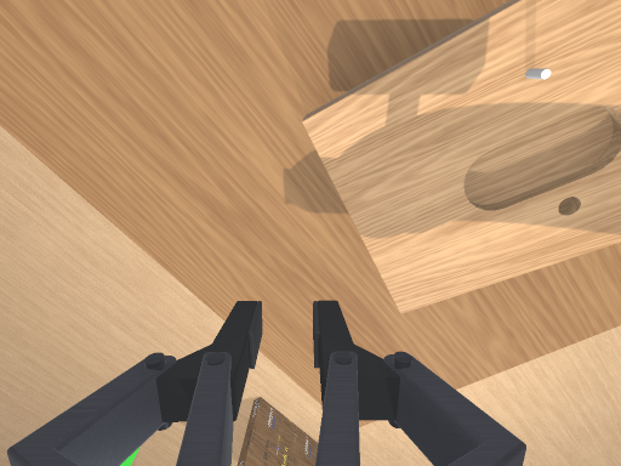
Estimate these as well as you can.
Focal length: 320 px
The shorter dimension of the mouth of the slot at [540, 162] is 4 cm.
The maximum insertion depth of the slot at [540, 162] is 1 cm.
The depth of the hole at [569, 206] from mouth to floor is 1 cm.
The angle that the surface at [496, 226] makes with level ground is 0 degrees.
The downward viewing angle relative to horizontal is 62 degrees.
